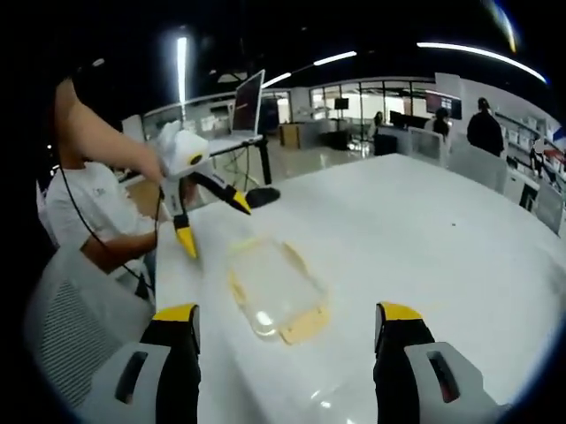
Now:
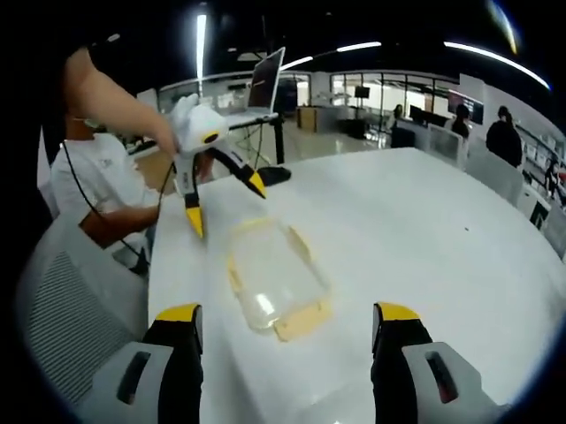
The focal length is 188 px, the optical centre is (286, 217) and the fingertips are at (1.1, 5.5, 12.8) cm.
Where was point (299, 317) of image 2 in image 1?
[302, 321]
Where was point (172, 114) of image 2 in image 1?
[159, 139]
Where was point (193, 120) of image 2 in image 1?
[178, 143]
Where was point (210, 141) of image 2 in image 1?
[194, 163]
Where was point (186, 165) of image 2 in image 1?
[173, 188]
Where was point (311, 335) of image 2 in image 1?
[314, 336]
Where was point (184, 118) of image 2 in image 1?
[170, 142]
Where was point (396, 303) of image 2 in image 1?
[399, 303]
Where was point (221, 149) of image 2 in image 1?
[203, 173]
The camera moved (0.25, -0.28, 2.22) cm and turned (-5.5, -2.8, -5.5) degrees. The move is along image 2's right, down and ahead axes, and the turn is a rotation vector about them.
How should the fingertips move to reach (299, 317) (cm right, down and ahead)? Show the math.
Match in image 1: (302, 321)
Lens distortion: too large to triangulate
Depth by eye ≈ 18.9 cm
Right of the camera ≈ 1.5 cm
Down from the camera ≈ 11.2 cm
From the fingertips = (right, down, depth) - fingertips = (1.5, 11.2, 18.9) - (1.1, 5.5, 12.8) = (0.4, 5.7, 6.1) cm
Between the fingers? no
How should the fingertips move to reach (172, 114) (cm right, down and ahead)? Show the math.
Match in image 1: (159, 139)
Lens distortion: too large to triangulate
Depth by eye ≈ 19.2 cm
Right of the camera ≈ -15.4 cm
Down from the camera ≈ -14.1 cm
From the fingertips = (right, down, depth) - fingertips = (-15.4, -14.1, 19.2) - (1.1, 5.5, 12.8) = (-16.5, -19.6, 6.4) cm
Between the fingers? no
